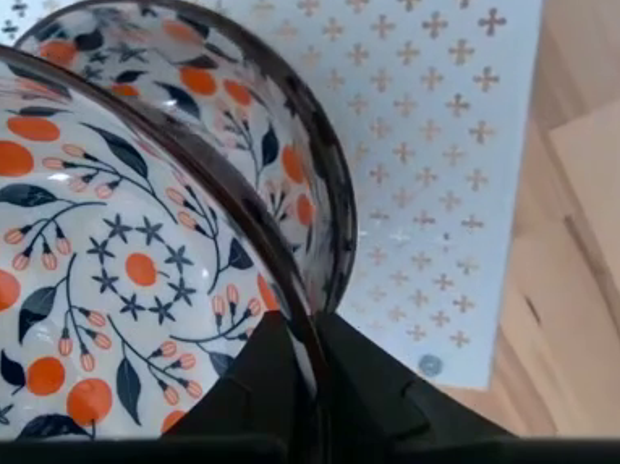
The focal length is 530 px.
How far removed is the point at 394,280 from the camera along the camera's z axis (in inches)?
8.10

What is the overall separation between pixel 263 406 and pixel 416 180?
0.136 metres

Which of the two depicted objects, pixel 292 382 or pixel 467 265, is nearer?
pixel 292 382

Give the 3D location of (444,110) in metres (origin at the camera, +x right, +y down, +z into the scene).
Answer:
(0.043, -0.039, 0.176)

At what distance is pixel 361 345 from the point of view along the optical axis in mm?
89

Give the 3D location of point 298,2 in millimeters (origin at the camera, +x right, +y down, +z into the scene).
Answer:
(-4, -76, 176)

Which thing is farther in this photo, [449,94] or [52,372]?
[449,94]

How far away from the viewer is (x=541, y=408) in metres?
0.366

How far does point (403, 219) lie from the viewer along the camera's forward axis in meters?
0.195

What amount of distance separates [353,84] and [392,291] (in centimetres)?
8.0

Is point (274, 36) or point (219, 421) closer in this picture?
point (219, 421)

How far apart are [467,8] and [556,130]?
0.158 meters

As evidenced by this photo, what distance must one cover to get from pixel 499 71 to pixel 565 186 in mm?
164

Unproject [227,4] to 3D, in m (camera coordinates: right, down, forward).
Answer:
(-0.029, -0.079, 0.182)

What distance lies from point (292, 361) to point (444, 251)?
0.126 m

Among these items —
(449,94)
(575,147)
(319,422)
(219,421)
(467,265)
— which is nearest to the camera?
(219,421)

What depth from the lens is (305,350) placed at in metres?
0.089

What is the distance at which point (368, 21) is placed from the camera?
172 mm

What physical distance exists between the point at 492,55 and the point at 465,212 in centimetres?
5.1

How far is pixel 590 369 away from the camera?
0.345 meters

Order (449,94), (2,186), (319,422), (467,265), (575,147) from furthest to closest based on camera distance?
1. (575,147)
2. (467,265)
3. (449,94)
4. (2,186)
5. (319,422)

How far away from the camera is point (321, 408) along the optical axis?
3.56 inches

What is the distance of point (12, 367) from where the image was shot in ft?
0.488
